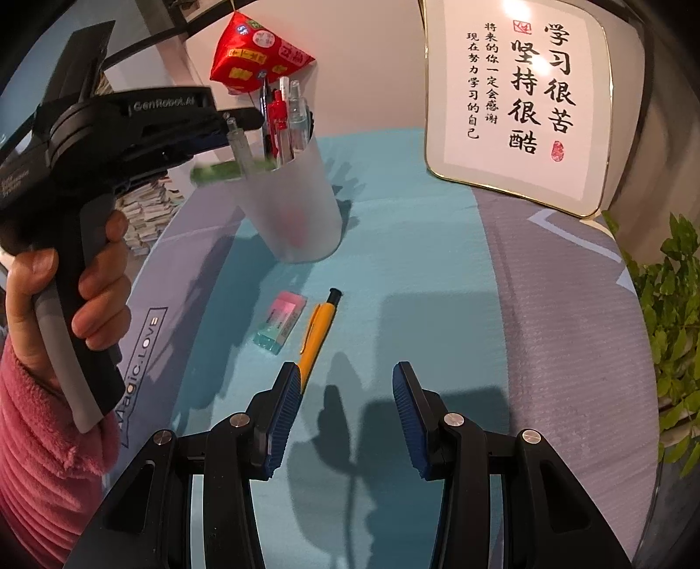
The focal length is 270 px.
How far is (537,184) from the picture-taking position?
0.193 m

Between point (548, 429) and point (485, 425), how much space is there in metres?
0.045

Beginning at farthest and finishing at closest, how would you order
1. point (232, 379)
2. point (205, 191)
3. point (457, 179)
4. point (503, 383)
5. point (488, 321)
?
point (205, 191)
point (457, 179)
point (232, 379)
point (488, 321)
point (503, 383)

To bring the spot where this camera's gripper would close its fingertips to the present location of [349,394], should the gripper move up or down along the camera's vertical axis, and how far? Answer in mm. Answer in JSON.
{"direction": "down", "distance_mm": 24}

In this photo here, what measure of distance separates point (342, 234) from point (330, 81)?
1.458 feet

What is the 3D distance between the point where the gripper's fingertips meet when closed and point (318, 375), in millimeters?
52

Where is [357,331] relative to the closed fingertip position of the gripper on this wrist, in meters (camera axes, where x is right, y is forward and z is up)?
(0.005, 0.056, 0.014)

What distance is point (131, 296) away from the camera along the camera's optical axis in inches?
10.96

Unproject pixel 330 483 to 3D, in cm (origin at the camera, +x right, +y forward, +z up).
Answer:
(-1.1, 13.4, -11.1)

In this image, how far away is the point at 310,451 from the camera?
147 mm

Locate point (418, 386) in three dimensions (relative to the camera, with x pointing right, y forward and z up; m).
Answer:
(0.026, 0.096, -0.033)

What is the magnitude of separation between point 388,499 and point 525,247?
0.210 metres

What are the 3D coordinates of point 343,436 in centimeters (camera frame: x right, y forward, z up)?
(-0.3, 14.9, -8.4)

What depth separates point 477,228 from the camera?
206 mm

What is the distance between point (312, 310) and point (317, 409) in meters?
0.075

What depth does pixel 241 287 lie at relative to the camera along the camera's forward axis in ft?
0.766

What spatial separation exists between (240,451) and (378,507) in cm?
10.6

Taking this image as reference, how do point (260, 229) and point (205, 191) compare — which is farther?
point (205, 191)

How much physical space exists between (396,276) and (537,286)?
112mm

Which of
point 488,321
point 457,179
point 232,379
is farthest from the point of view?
point 457,179

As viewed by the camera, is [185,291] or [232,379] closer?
[232,379]

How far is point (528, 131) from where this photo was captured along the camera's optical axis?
0.171 metres

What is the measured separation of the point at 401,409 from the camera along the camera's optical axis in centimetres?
9.8

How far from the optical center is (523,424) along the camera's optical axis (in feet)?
0.407

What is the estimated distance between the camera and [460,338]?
16.4 cm

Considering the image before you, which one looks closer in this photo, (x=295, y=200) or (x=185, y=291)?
(x=295, y=200)

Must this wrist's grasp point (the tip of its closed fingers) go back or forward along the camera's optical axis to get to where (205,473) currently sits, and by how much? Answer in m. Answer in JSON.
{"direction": "back", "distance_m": 0.078}
